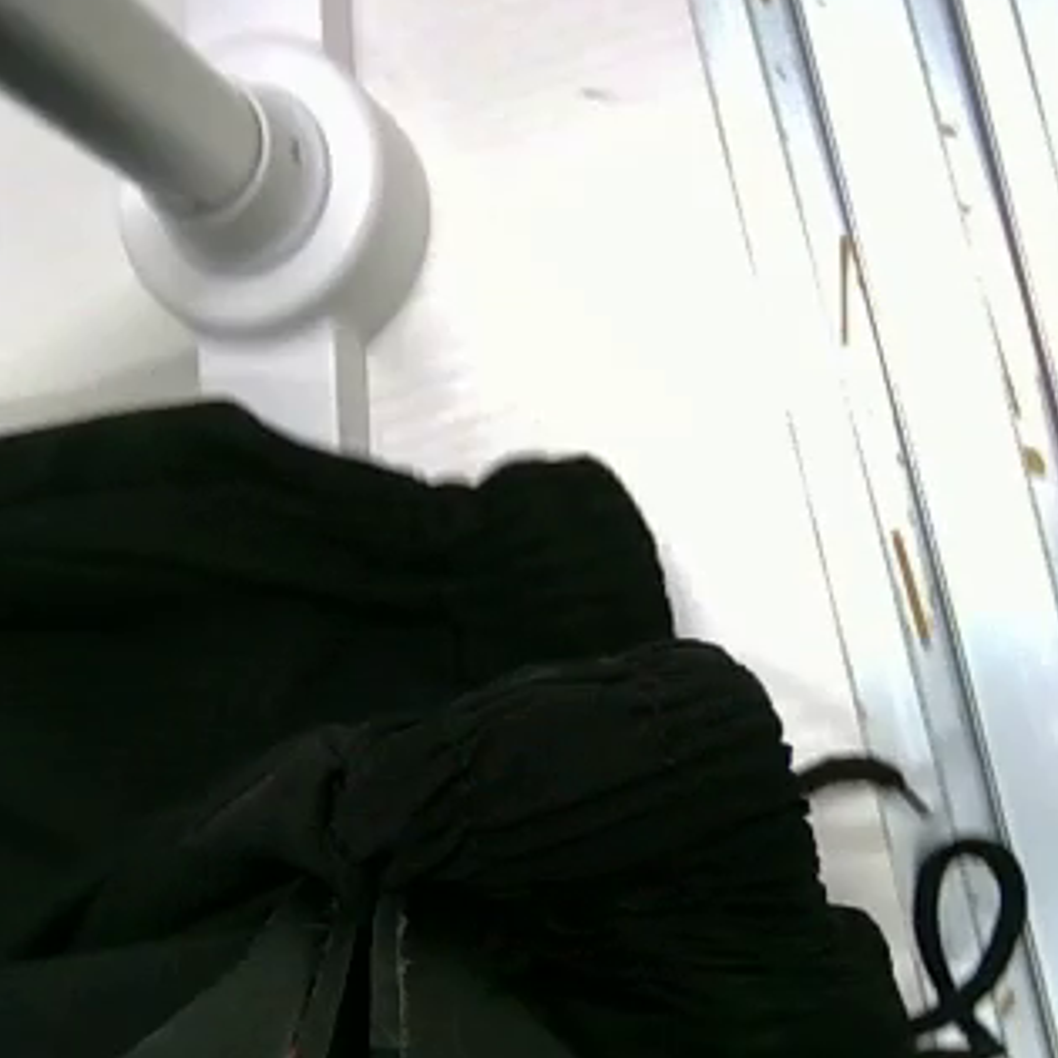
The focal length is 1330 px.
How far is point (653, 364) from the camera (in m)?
0.27
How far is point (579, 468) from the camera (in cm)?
24.8
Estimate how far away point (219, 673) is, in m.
0.26
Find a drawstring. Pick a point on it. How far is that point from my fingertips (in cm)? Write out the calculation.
Where the fingertips would meet: pixel (383, 873), depth ≈ 14.9 cm
Drawstring: pixel (955, 1002), depth ≈ 25.5 cm
Forward = object depth - fingertip depth = 25.5 - 14.9 = 10.6 cm
Right of the fingertips ≈ 10.7 cm
Down from the fingertips ≈ 3.9 cm
Straight-line distance = sqrt(forward^2 + right^2 + down^2) = sqrt(10.6^2 + 10.7^2 + 3.9^2) = 15.6 cm
